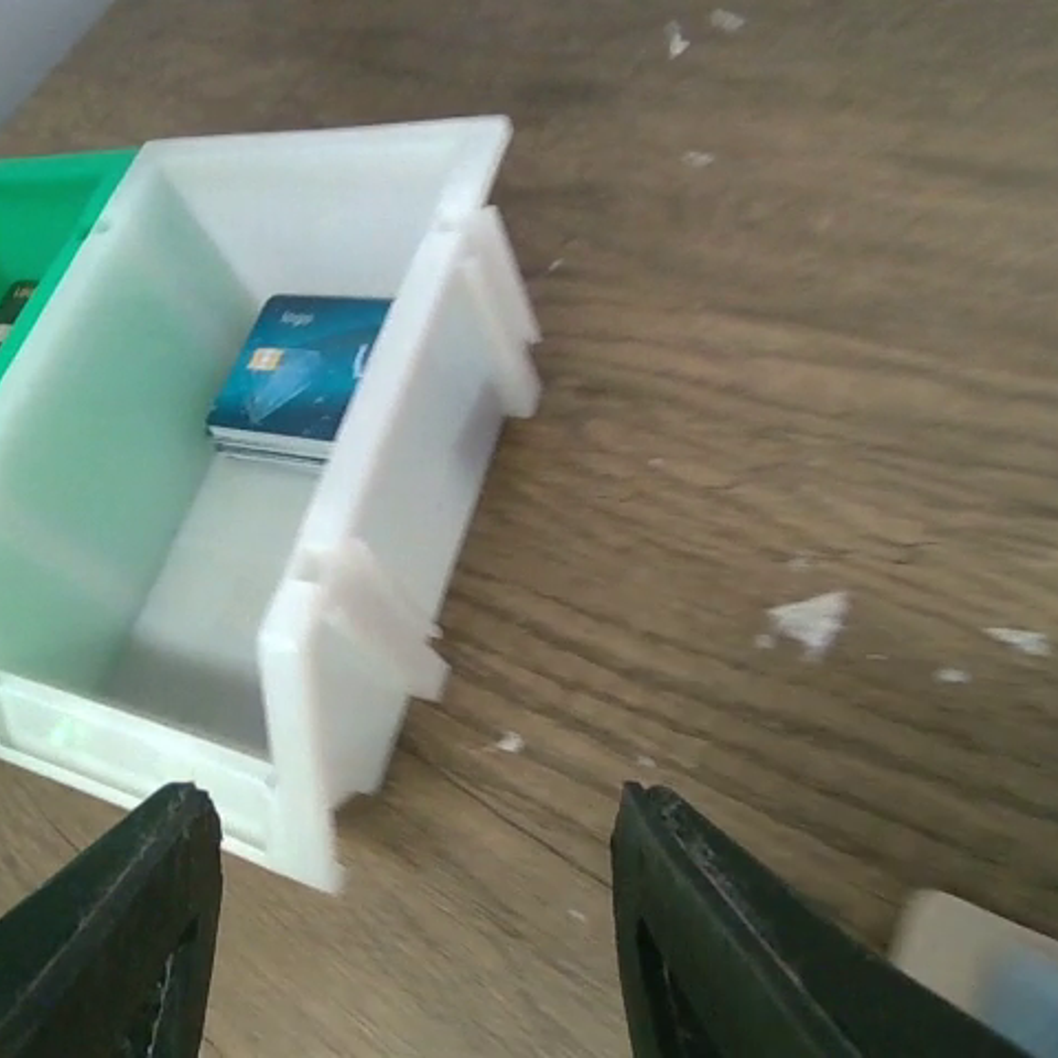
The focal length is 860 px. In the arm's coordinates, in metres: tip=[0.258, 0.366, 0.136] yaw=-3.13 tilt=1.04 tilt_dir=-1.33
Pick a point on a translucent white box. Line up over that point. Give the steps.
Translucent white box: at (155, 611)
Going straight down, the gripper lands at: (612, 949)
Gap right in the picture ~ -0.132 m
Gap up in the picture ~ 0.102 m
Picture right, in the arm's axes = (cos(yaw), sin(yaw)) = (cos(-3.13), sin(-3.13)) = (-1.000, -0.012)
Picture up, in the arm's axes = (-sin(yaw), cos(yaw)) = (0.012, -1.000)
Move = gap right * picture right + gap up * picture up = -0.132 * (-1.000, -0.012) + 0.102 * (0.012, -1.000) = (0.133, -0.100) m
Target = tip + move = (0.258, 0.366) + (0.133, -0.100) = (0.391, 0.266) m
Distance to move = sqrt(0.133**2 + (-0.100)**2) = 0.166 m
Lined up to begin with (within 0.02 m)? 0.166 >= 0.02, so no
